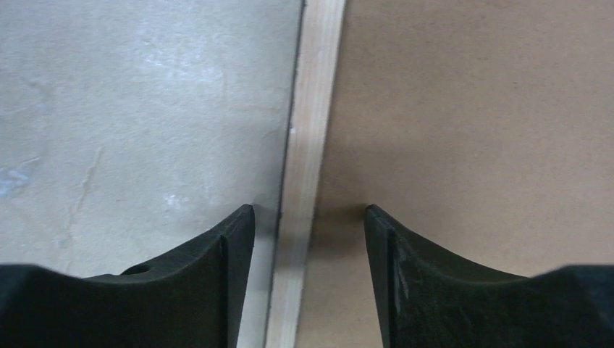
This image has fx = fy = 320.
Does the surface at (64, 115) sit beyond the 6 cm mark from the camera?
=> yes
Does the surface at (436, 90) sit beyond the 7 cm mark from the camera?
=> yes
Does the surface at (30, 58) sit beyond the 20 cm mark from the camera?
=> no
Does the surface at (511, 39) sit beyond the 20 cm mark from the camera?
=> no
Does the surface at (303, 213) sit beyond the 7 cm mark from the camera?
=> yes
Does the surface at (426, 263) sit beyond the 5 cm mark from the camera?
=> yes
